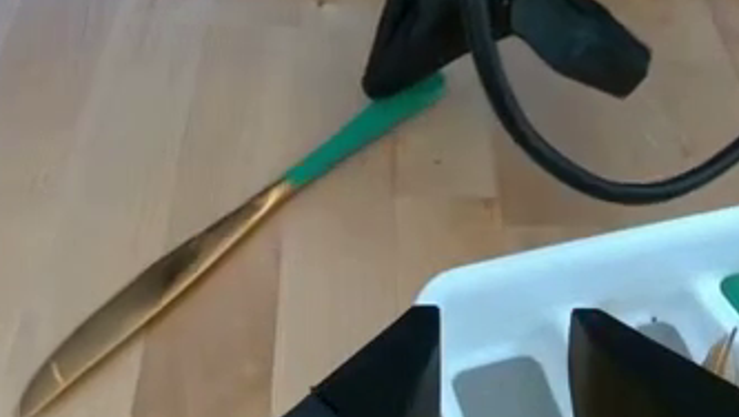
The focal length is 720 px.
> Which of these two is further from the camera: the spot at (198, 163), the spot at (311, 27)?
The spot at (311, 27).
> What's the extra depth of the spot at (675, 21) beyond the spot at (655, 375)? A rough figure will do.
312 mm.
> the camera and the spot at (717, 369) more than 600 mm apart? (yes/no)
No.
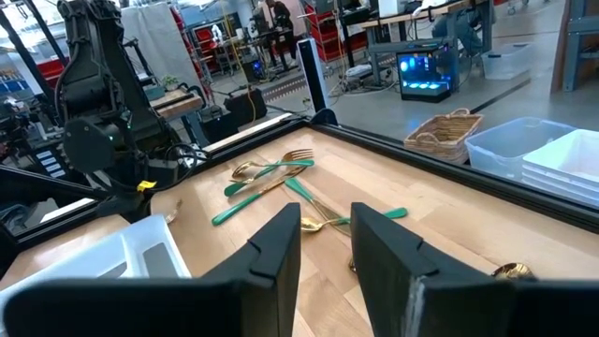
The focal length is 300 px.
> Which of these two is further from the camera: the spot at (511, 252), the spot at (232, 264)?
The spot at (511, 252).
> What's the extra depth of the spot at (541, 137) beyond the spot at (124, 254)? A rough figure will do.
1299 mm.
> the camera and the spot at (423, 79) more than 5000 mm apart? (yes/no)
No.
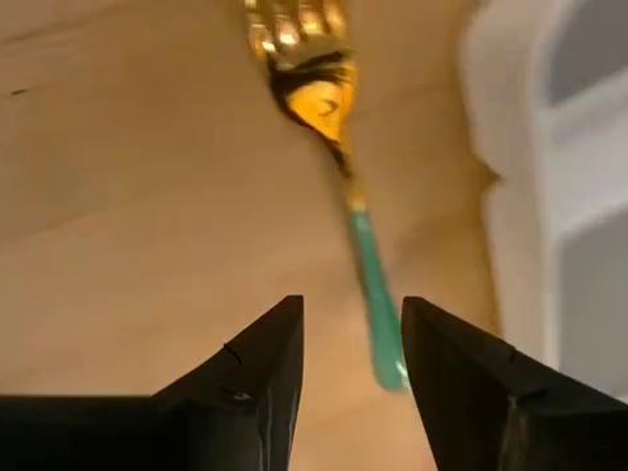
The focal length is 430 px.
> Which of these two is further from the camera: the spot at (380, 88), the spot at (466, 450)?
The spot at (380, 88).
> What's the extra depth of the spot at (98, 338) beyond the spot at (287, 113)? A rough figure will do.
24 mm.
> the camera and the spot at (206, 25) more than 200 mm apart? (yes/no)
No.
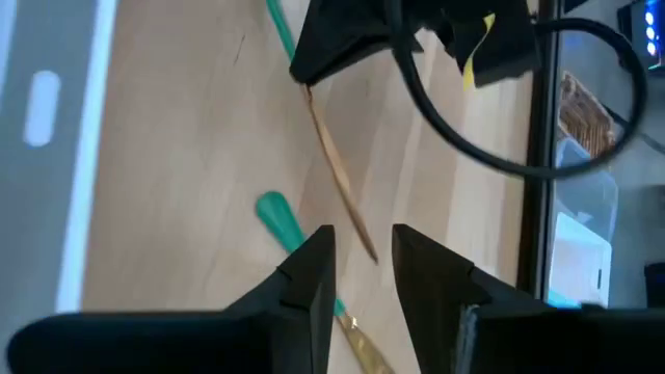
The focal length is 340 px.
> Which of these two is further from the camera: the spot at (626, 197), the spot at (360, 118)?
The spot at (626, 197).
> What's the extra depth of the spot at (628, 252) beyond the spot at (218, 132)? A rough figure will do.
1961 mm.
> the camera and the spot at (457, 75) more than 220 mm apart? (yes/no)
Yes.
